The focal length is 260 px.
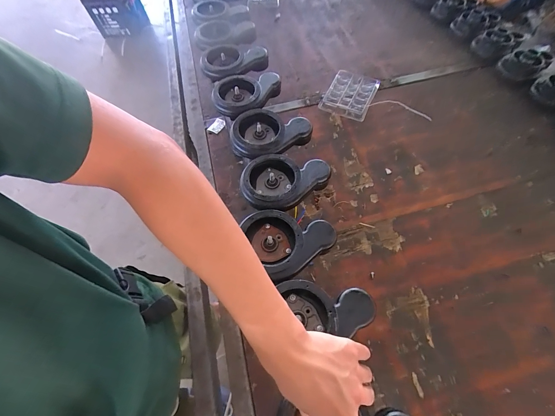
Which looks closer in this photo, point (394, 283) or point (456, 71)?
point (394, 283)

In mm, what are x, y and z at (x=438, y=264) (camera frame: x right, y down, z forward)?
(366, 128, 595)

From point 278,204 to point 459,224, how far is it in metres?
0.483

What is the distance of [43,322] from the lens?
22.1cm

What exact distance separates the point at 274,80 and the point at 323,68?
1.306ft

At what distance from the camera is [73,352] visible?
0.809 ft

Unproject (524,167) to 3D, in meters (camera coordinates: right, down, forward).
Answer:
(0.668, -0.108, 0.710)

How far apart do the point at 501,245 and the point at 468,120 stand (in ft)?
1.274

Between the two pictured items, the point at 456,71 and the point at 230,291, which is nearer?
the point at 230,291

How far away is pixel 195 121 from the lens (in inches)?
32.54

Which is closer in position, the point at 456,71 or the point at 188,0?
the point at 456,71

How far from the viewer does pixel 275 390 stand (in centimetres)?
48.1

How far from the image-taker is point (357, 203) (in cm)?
67.9

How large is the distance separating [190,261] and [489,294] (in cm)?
63.1

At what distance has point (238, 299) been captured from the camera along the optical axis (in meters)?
0.255

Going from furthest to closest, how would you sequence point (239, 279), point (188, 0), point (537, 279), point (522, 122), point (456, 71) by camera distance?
point (188, 0) → point (456, 71) → point (522, 122) → point (537, 279) → point (239, 279)

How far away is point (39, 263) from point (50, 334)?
0.204 feet

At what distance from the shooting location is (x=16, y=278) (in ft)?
0.661

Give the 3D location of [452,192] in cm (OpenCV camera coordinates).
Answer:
(46.0, -4.1, 69.0)

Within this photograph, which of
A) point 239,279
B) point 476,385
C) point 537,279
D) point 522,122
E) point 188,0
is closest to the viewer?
point 239,279

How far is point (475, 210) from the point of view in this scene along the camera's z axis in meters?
0.661

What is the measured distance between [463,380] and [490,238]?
0.326m

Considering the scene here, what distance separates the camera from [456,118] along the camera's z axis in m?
0.789
